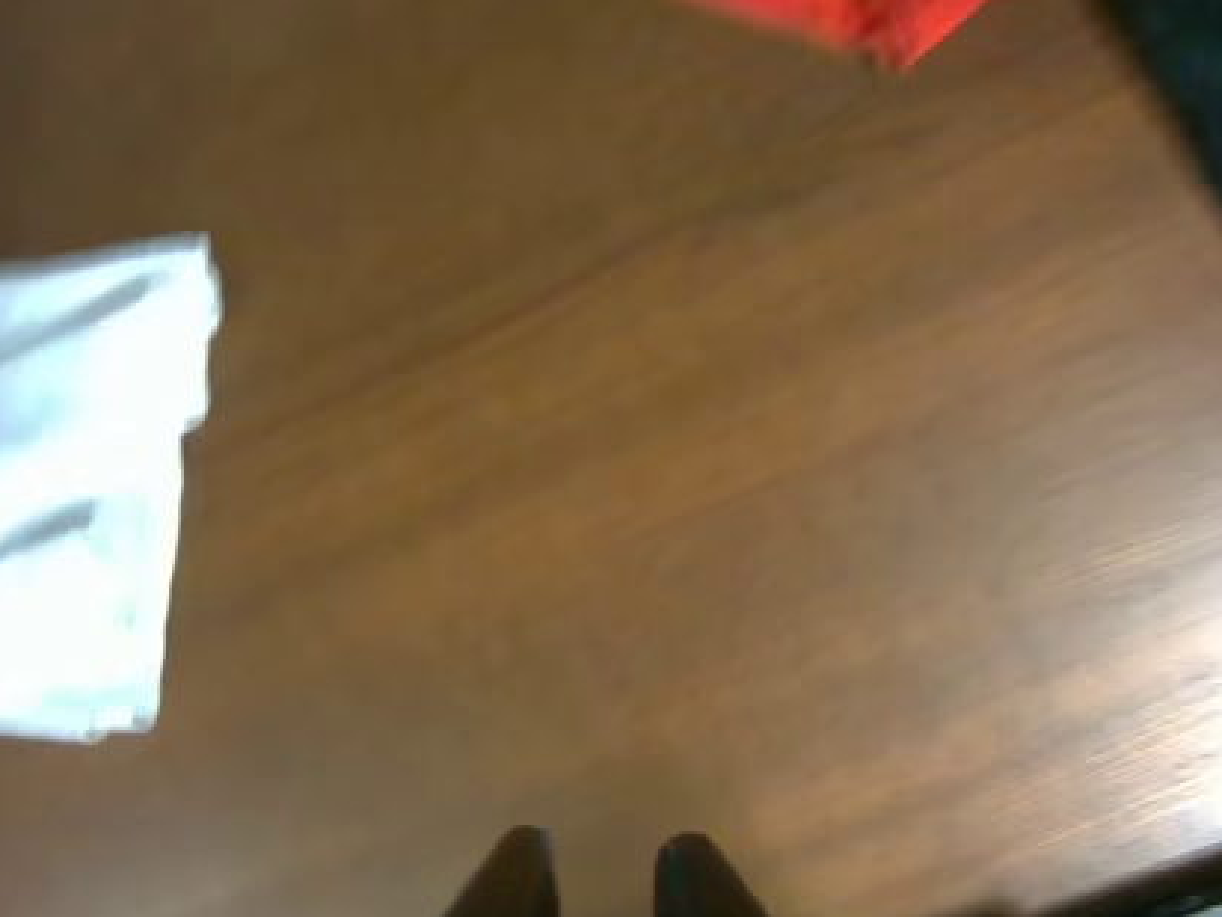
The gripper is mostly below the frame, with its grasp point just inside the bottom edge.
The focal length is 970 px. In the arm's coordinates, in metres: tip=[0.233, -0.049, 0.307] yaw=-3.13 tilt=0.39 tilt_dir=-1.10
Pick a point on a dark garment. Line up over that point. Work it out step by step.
Dark garment: at (1199, 40)
Spot straight below the gripper: (741, 546)
Error right in the picture ≈ 0.165 m
Error up in the picture ≈ 0.193 m
Picture right, in the arm's axes = (cos(yaw), sin(yaw)) = (cos(-3.13), sin(-3.13)) = (-1.000, -0.012)
Picture up, in the arm's axes = (-sin(yaw), cos(yaw)) = (0.012, -1.000)
Move = error right × picture right + error up × picture up = 0.165 × (-1.000, -0.012) + 0.193 × (0.012, -1.000) = (-0.163, -0.195) m
Goal = tip + move = (0.233, -0.049) + (-0.163, -0.195) = (0.070, -0.244) m
Length of the move = √((-0.163)² + (-0.195)²) = 0.254 m
Lined up before the move (within 0.02 m)? 0.254 ≥ 0.02, so no
